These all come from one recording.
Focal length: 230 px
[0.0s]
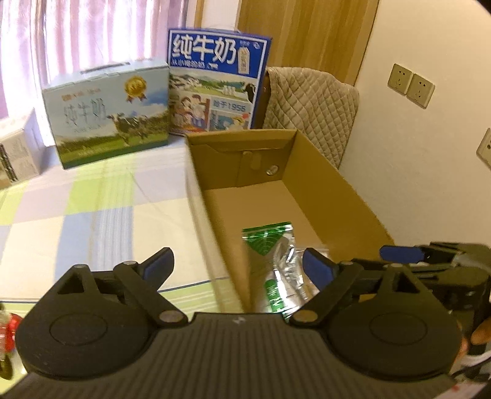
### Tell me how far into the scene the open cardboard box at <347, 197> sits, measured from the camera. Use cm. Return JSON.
{"result_cm": 32.2}

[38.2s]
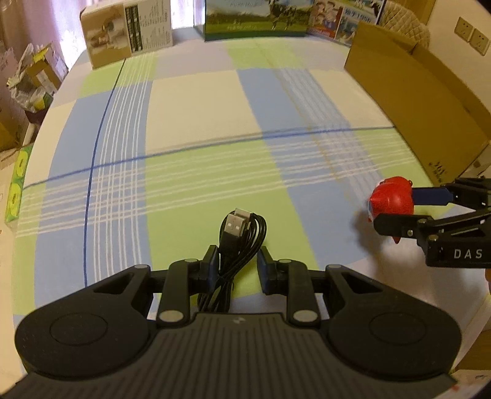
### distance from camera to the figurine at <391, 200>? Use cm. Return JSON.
{"result_cm": 16.4}

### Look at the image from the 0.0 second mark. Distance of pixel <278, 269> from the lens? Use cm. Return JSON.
{"result_cm": 29.9}

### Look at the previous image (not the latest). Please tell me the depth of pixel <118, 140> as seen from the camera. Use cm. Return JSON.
{"result_cm": 46.0}

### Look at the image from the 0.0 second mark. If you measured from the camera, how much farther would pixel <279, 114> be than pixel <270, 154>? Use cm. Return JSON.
{"result_cm": 21.2}

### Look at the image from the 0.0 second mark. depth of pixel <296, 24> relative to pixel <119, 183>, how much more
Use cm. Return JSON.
{"result_cm": 8.4}

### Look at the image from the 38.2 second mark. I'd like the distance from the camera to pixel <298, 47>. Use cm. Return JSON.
{"result_cm": 45.1}

